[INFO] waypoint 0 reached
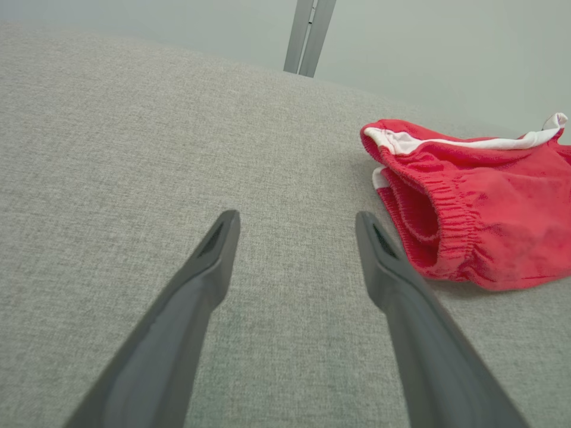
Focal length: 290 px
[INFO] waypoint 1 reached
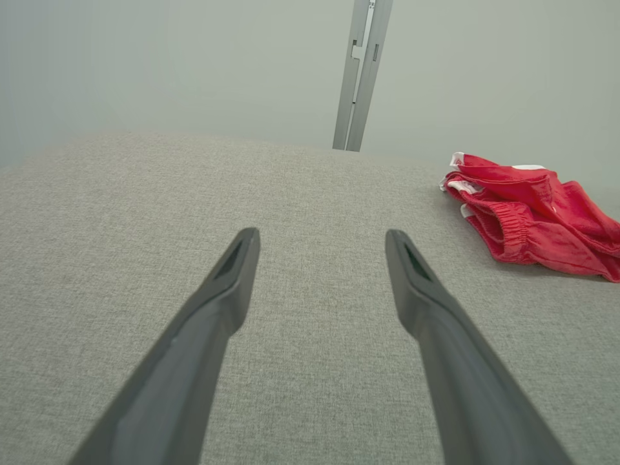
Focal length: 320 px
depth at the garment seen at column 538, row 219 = 279 millimeters
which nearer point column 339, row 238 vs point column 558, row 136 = point column 339, row 238
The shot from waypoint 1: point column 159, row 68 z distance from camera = 704 millimeters
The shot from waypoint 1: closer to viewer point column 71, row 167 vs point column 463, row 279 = point column 463, row 279
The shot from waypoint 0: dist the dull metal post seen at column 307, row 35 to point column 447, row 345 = 690 millimeters
